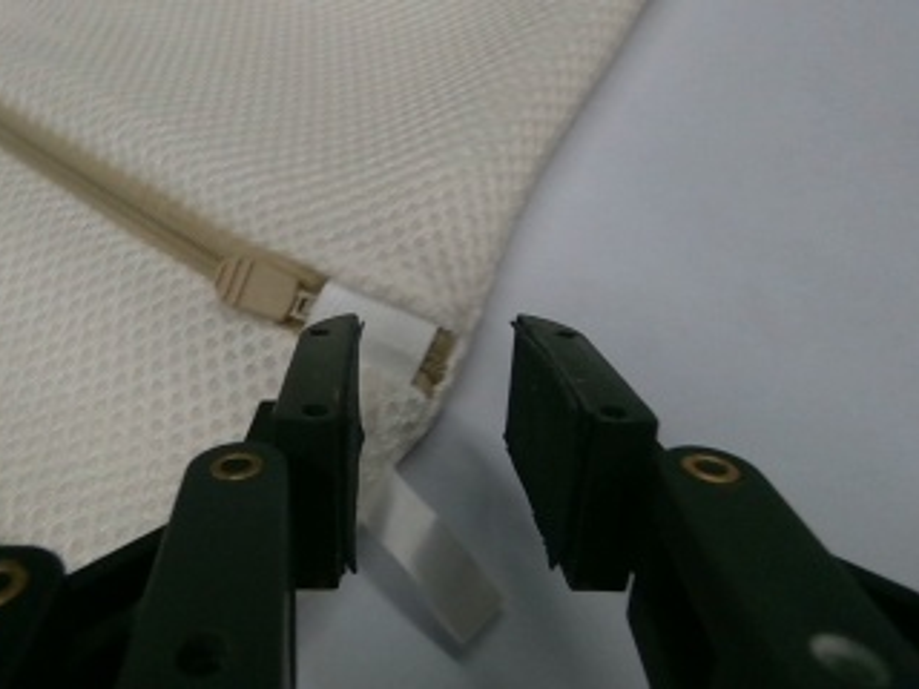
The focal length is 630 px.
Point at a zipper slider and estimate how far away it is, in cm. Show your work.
Pixel: (262, 291)
Edges: (255, 314), (272, 265)
Size in the image = sqrt((272 - 255)^2 + (314 - 265)^2) = 52 px
Actual size: about 1.0 cm
Depth = focal length * actual size / size in the image = 630 * 1.0 / 52 = 12.1 cm
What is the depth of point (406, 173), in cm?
14.8
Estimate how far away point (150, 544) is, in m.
0.06
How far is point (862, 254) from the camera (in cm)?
13.5
